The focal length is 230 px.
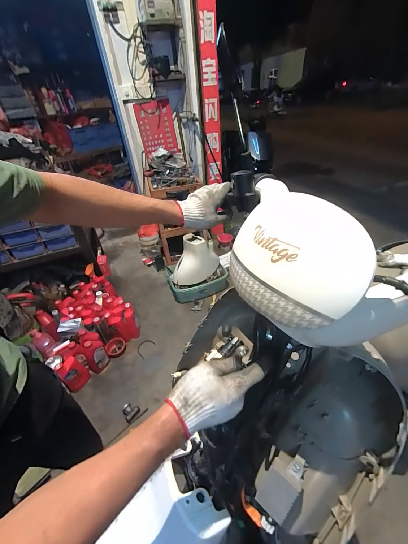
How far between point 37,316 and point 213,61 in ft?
6.820

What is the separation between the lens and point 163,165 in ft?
6.280

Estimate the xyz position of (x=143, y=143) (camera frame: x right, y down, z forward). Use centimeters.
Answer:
(-53.3, -112.8, 203.6)

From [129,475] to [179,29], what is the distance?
6.887ft

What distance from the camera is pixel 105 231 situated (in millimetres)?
2674

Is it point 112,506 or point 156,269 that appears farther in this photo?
point 156,269

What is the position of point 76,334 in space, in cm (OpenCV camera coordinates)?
(-80.1, 39.2, 145.3)

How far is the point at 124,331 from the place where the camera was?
1484 mm

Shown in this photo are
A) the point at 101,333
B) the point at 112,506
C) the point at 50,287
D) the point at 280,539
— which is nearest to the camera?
the point at 112,506

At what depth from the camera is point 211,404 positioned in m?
0.295

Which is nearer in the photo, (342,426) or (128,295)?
(342,426)

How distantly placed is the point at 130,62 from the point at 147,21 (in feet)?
0.851

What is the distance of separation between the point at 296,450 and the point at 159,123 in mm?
2206

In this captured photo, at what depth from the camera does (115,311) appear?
1527 mm

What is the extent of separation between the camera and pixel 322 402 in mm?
358

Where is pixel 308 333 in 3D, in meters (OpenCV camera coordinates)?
(0.130, 0.077, 0.286)

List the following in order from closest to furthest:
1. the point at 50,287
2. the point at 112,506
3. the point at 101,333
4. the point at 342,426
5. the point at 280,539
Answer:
the point at 112,506, the point at 342,426, the point at 280,539, the point at 101,333, the point at 50,287

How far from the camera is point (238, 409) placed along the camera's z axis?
0.307 m

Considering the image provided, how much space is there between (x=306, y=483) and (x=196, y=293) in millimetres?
1419

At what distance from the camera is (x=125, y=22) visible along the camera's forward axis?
1466mm

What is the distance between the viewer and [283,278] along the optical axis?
255 mm

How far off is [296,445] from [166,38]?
2219 millimetres
